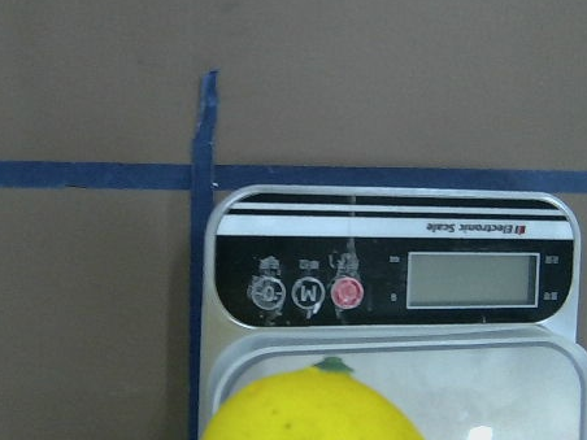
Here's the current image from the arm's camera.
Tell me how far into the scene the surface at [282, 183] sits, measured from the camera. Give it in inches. 9.2
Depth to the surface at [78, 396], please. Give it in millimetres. 220
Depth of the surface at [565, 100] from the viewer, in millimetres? 260
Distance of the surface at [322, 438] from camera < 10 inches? yes
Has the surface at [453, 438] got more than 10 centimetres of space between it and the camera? yes
